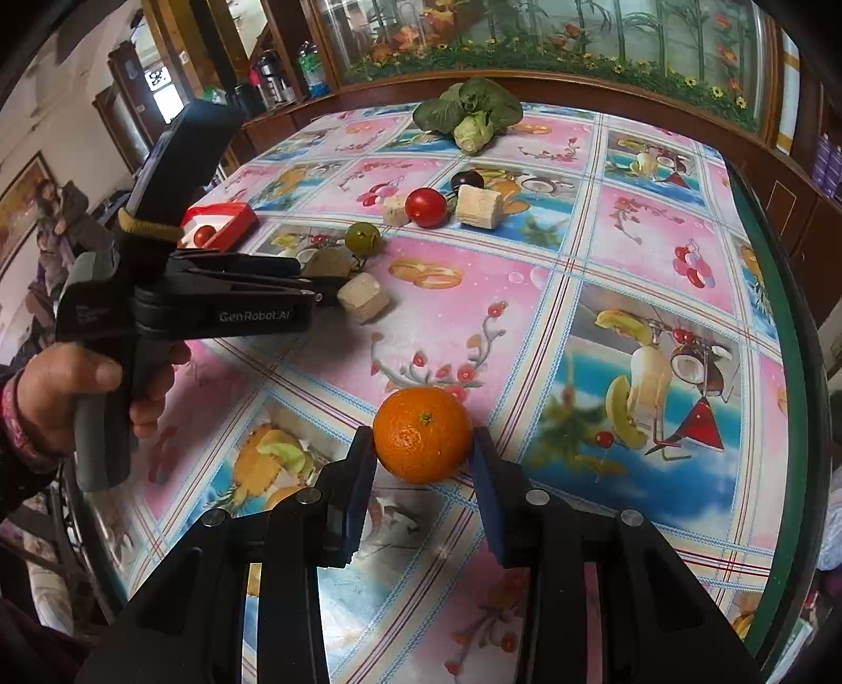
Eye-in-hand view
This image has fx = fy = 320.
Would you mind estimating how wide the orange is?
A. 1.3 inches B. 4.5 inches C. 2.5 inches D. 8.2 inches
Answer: A
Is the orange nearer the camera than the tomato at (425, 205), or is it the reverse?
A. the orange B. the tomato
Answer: A
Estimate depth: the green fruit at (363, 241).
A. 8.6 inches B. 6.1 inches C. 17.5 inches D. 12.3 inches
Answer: A
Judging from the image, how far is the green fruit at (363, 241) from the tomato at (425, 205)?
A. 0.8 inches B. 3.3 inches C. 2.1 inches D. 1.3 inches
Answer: C
